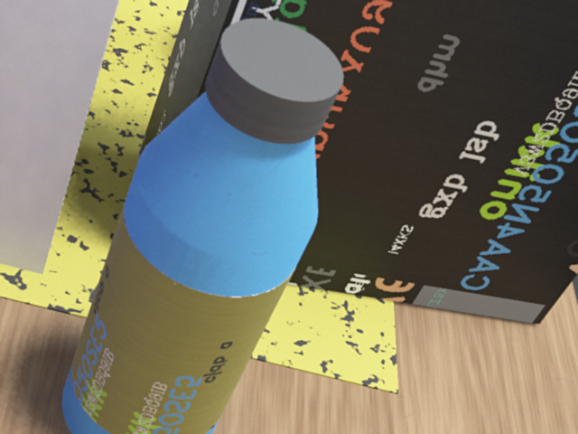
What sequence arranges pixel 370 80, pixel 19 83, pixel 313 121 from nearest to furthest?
1. pixel 313 121
2. pixel 19 83
3. pixel 370 80

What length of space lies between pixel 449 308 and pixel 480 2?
0.141 meters

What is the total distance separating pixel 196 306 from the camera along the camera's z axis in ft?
0.910

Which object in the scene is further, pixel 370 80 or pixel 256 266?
pixel 370 80

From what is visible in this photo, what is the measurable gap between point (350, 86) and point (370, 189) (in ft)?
0.151

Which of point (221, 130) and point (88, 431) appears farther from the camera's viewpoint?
point (88, 431)

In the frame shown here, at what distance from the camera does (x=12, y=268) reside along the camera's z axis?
0.367m

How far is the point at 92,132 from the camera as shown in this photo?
428 millimetres

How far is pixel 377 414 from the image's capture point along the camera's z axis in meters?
0.377

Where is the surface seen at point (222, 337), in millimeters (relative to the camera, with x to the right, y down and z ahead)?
(-17, 32, 288)

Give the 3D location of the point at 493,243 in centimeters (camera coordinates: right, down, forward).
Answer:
(7.4, 1.0, 39.9)

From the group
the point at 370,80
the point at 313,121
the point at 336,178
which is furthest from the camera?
the point at 336,178

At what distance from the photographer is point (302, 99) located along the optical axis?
0.246m

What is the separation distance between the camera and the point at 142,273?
278mm

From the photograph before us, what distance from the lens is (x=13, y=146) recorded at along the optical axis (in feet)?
1.090

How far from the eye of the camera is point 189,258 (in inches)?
10.52

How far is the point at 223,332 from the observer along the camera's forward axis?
0.286 meters

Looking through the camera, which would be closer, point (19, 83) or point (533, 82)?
point (19, 83)

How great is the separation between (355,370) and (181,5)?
0.684ft

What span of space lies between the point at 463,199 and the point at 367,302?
0.192ft

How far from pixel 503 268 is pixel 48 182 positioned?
172 mm

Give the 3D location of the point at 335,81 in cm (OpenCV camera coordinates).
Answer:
(1.1, -3.1, 25.5)

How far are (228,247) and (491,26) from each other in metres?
0.119
